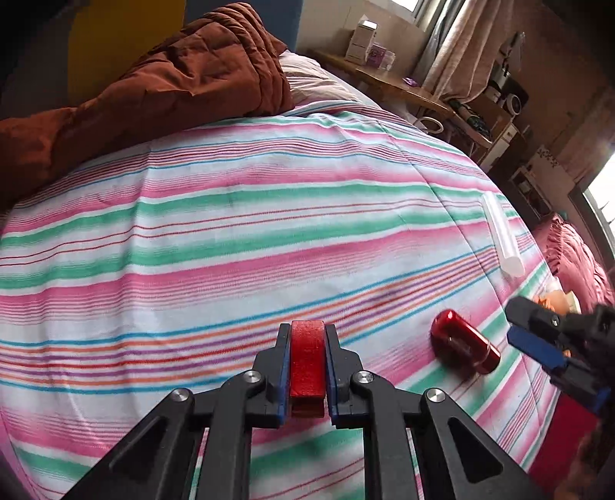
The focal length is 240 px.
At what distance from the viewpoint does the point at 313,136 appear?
24.9cm

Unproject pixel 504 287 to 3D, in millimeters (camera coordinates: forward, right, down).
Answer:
(215, 246, 24)

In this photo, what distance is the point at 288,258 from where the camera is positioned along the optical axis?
0.161 m

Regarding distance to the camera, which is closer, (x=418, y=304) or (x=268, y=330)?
(x=268, y=330)

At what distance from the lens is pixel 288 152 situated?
221 mm

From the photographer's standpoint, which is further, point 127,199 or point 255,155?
point 255,155

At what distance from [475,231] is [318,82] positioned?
36.5 centimetres

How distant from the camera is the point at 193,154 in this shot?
191 millimetres

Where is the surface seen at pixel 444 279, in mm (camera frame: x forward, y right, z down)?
(192, 129, 10)

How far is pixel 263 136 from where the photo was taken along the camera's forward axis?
22.9 cm

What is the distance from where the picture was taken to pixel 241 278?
145 millimetres

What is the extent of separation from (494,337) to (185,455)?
0.258 metres

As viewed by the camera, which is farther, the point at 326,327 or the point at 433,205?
the point at 433,205

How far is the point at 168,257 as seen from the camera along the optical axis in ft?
0.449

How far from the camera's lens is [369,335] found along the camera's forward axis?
5.76 inches

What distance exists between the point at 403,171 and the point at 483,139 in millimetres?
1450

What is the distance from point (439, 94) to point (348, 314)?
1.549 m

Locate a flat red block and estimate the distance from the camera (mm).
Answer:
[306, 363], 100 mm
